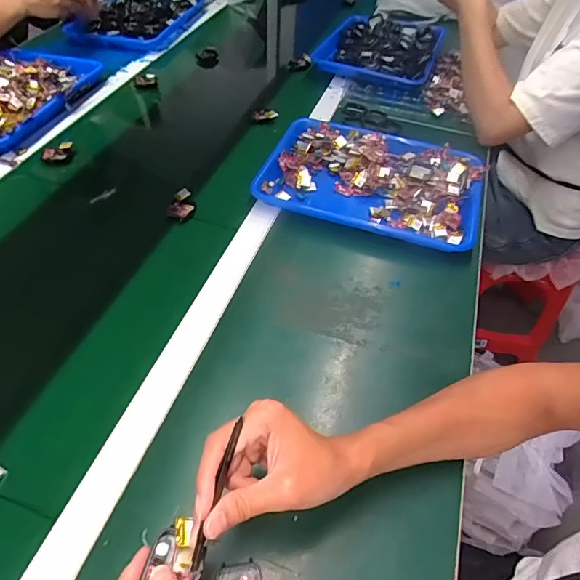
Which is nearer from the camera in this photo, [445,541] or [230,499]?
[230,499]

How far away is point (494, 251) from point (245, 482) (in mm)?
856

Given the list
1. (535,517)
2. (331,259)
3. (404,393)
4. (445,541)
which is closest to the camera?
(445,541)

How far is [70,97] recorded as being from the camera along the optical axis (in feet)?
2.697

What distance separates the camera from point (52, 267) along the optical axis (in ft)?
2.437

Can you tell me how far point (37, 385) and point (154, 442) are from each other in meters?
0.488

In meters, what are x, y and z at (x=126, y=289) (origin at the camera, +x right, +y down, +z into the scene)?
(-0.205, 0.000, 0.558)

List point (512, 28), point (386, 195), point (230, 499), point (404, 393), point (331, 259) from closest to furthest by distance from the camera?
point (230, 499) < point (404, 393) < point (331, 259) < point (386, 195) < point (512, 28)

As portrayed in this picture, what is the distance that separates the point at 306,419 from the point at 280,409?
13.1 centimetres

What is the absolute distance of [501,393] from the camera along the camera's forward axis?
1.385ft

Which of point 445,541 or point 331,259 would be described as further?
point 331,259

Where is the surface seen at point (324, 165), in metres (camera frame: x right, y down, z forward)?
(0.057, -0.205, 0.733)

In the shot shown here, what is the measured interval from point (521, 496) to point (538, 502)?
0.035 m

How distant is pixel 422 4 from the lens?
3.861 ft

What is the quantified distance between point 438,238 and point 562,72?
373 millimetres

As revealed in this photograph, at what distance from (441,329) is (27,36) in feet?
4.260

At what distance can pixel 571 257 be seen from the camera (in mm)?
1035

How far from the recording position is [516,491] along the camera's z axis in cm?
88.9

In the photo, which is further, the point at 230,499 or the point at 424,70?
the point at 424,70

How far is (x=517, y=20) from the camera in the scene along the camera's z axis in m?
0.973

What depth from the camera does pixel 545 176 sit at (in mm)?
917

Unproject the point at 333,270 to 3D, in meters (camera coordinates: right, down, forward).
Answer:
(0.060, -0.027, 0.608)

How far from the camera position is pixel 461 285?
57.7cm
